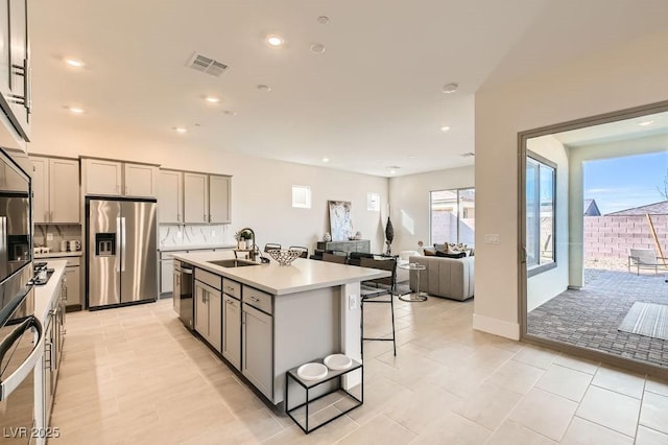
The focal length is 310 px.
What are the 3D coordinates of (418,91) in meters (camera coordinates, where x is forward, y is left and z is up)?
(3.77, -1.02, 1.59)

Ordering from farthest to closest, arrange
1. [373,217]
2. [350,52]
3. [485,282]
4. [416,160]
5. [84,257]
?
[373,217], [416,160], [84,257], [485,282], [350,52]

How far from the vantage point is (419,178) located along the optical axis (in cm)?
968

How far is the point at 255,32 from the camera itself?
104 inches

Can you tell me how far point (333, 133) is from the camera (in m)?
5.44

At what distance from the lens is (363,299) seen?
3.07 meters

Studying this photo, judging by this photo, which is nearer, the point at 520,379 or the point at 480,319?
the point at 520,379

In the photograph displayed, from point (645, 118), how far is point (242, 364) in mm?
4117

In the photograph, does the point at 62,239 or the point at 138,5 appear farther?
the point at 62,239

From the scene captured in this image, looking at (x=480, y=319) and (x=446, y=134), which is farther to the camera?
(x=446, y=134)

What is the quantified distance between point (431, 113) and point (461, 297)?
2.96 m

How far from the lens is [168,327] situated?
13.0 ft

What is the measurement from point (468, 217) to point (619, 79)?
6.24m

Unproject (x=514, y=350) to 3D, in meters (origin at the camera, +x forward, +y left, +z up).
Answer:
(3.22, -1.87, -1.33)

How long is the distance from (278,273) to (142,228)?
3626 millimetres

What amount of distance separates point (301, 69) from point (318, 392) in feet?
9.91

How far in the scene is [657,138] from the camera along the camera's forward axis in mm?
2836

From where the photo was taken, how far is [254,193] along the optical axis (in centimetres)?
713

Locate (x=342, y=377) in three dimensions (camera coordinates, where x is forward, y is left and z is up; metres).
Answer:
(2.47, -0.07, -1.23)

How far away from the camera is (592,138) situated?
125 inches

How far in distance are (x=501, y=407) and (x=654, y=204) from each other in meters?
2.43

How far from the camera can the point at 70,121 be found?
473cm

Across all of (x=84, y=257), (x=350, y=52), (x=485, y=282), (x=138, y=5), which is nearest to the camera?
(x=138, y=5)
